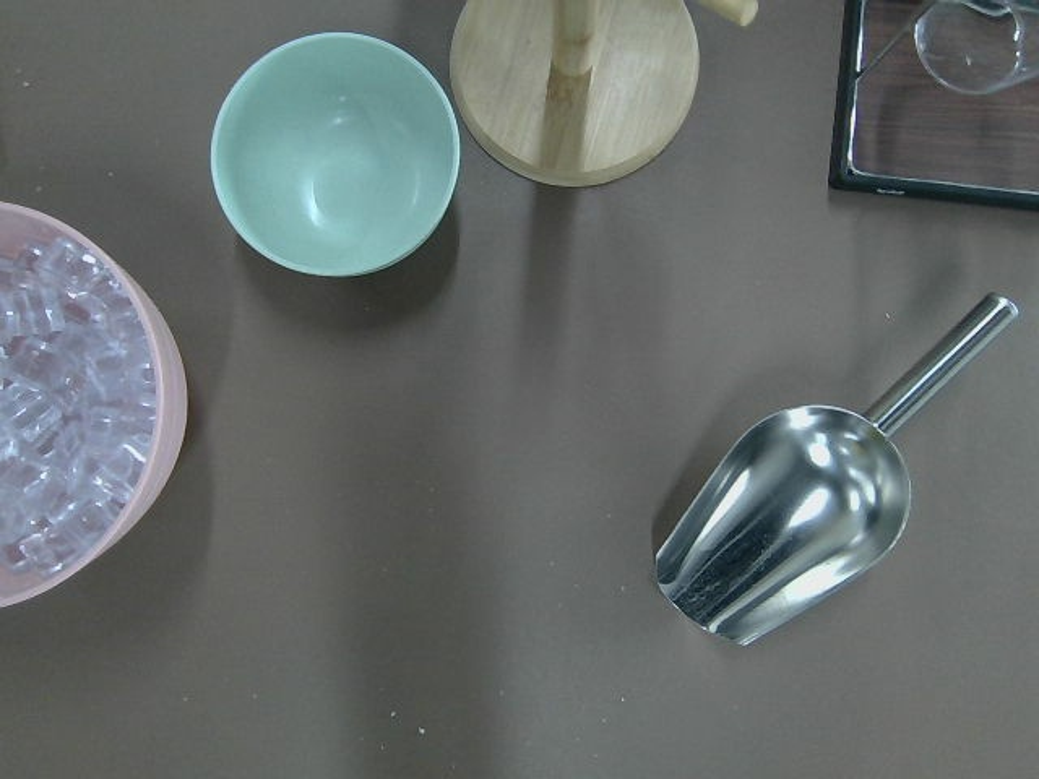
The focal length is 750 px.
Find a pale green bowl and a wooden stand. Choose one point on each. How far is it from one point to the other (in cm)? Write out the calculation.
Pale green bowl: at (333, 154), depth: about 45.1 cm
Wooden stand: at (575, 90), depth: about 44.8 cm
Difference across the image: about 15.0 cm
Depth difference = 45.1 - 44.8 = 0.3 cm
Distance = sqrt(difference across the image^2 + depth difference^2) = sqrt(15.0^2 + 0.3^2) = 15.0 cm
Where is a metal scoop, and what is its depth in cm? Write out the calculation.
Position in the image: (802, 507)
Edge pixels: (809, 405), (898, 535)
Size in the image = sqrt((898 - 809)^2 + (535 - 405)^2) = 158 px
Actual size: about 8.3 cm
Depth = focal length * actual size / size in the image = 750 * 8.3 / 158 = 39.4 cm
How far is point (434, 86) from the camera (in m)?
0.40
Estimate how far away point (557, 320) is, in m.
0.45
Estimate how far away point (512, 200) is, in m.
0.46
